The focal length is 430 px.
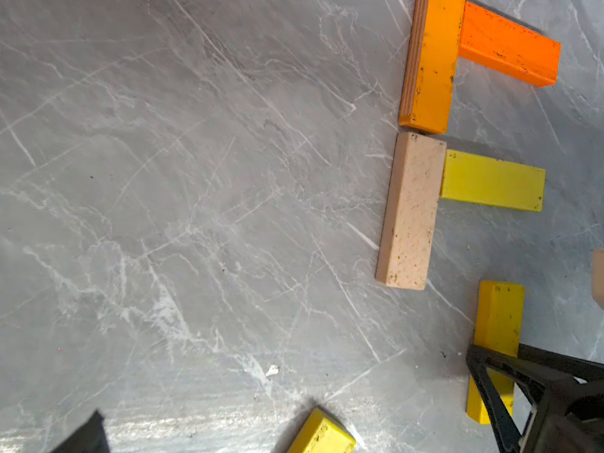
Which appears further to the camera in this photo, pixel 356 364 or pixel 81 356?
pixel 356 364

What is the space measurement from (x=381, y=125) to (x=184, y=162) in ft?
0.39

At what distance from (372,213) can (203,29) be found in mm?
137

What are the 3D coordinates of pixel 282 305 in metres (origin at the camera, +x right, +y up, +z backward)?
(-0.010, -0.041, -0.253)

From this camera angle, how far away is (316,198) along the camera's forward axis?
0.834 ft

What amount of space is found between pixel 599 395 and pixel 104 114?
0.28 metres

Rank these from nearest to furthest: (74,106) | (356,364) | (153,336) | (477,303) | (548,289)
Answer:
(74,106) < (153,336) < (356,364) < (477,303) < (548,289)

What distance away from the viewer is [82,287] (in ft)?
0.71

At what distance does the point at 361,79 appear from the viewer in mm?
258

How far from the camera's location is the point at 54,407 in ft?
0.72

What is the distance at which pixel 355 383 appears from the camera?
0.897 ft

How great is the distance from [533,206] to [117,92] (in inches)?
10.58

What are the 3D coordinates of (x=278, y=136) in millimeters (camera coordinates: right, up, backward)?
(-13, 48, -243)

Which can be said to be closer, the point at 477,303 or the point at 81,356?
the point at 81,356

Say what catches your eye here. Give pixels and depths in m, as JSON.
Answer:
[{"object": "yellow block", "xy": [492, 178], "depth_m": 0.281}, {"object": "tan block", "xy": [410, 209], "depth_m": 0.261}, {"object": "orange block", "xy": [433, 54], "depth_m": 0.258}, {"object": "red-orange block", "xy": [508, 44], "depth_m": 0.278}]

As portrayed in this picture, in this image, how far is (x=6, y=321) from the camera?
0.682ft

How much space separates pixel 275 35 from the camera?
0.24 metres

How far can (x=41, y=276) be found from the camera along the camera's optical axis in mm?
211
